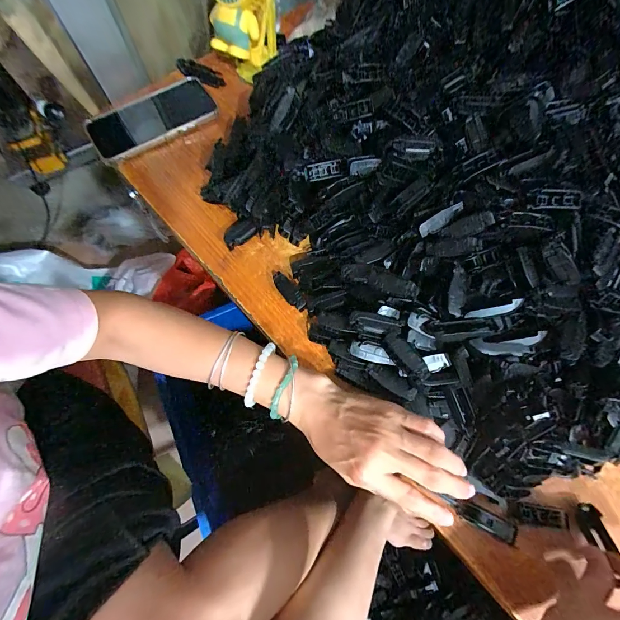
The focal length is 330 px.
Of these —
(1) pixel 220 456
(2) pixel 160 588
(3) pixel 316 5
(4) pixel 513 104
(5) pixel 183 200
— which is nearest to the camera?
(2) pixel 160 588

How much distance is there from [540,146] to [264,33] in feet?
1.266

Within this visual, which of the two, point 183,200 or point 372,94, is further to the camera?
point 183,200

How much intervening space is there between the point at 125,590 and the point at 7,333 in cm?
20.4

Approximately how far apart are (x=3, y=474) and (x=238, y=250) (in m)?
0.270

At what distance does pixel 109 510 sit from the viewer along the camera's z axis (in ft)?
0.905

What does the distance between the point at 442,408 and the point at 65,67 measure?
30.39 inches

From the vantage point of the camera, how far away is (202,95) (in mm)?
464

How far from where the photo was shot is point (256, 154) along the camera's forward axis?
37.6 centimetres

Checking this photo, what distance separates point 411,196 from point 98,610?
1.371ft

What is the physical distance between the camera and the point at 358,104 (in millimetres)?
346

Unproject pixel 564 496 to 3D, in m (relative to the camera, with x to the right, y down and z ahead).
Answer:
(0.226, 0.165, 0.289)

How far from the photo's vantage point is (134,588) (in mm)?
245

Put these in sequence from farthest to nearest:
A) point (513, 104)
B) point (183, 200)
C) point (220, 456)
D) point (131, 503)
1. point (220, 456)
2. point (183, 200)
3. point (513, 104)
4. point (131, 503)

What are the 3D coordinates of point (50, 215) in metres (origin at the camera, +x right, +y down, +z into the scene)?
(-0.895, -0.327, 1.125)

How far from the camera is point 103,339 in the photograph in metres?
0.281

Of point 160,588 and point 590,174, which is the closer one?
point 160,588

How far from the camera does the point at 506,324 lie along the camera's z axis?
293mm

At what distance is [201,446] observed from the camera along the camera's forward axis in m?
0.688

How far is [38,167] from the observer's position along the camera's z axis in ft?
3.294

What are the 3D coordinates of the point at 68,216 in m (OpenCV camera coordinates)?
(-0.816, -0.315, 1.103)

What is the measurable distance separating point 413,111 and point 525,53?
190 mm

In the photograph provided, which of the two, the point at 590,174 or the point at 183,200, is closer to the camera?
the point at 590,174
